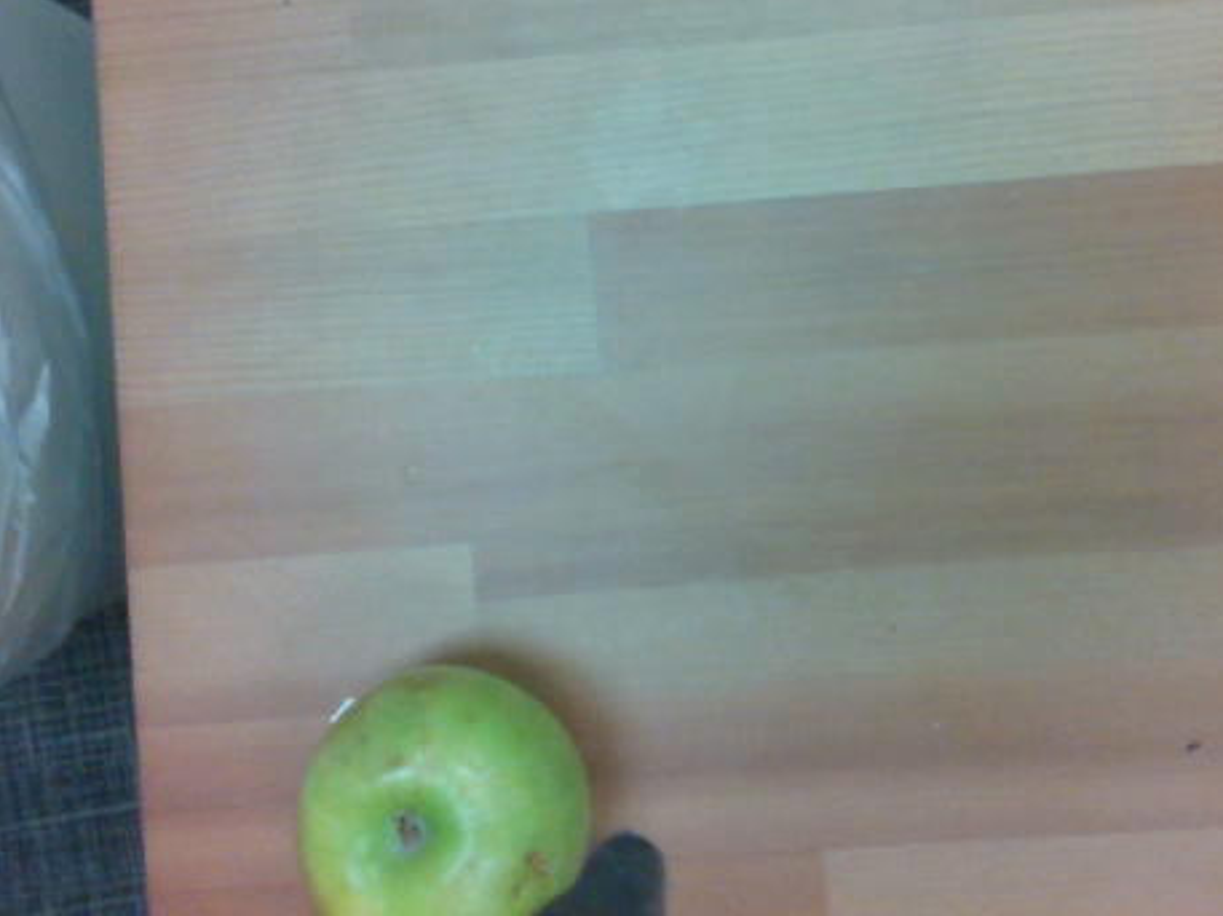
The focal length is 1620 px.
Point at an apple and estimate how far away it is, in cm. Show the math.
Pixel: (448, 783)
Edge pixels: (303, 790), (587, 790)
Size in the image = 587 - 303 = 284 px
Real size ≈ 6.4 cm
Depth = focal length * real size / size in the image = 1620 * 6.4 / 284 = 36.5 cm
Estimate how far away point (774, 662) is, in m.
0.402
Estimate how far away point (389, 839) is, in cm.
35.9
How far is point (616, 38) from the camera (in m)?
0.407
